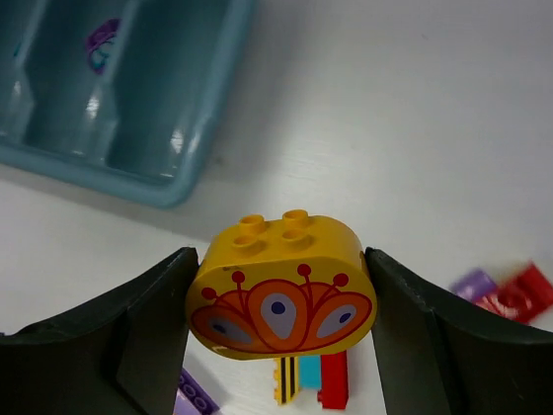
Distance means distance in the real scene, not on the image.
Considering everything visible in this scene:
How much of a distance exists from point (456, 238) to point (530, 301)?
7.6 cm

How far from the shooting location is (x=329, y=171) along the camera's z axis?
0.383 meters

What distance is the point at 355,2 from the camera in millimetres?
405

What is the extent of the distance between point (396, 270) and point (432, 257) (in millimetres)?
254

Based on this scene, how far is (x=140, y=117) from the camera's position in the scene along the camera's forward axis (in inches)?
16.55

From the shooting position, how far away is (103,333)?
7.3cm

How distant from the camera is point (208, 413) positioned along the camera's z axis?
0.362 meters

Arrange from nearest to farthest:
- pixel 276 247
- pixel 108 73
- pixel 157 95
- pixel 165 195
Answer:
pixel 276 247
pixel 165 195
pixel 108 73
pixel 157 95

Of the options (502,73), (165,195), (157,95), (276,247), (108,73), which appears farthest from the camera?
(157,95)

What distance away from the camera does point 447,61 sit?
1.211 feet

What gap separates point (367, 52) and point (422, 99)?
0.074 meters

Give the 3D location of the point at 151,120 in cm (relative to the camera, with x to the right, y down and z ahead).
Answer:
(-13.8, -9.6, 42.7)

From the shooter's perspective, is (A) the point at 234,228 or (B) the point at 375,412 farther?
(B) the point at 375,412

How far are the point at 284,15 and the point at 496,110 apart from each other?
0.787 ft

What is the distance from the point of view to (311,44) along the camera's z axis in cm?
41.0

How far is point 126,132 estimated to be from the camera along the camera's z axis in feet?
1.348

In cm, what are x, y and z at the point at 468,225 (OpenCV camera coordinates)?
(17.0, 1.6, 34.1)

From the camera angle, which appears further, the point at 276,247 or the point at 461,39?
the point at 461,39

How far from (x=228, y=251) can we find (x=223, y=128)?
31.3 centimetres

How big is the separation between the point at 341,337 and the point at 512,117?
1.039 feet

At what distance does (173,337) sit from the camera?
0.384 feet

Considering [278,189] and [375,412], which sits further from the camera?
[278,189]

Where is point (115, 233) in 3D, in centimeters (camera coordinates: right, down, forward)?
(-18.1, 2.9, 43.7)
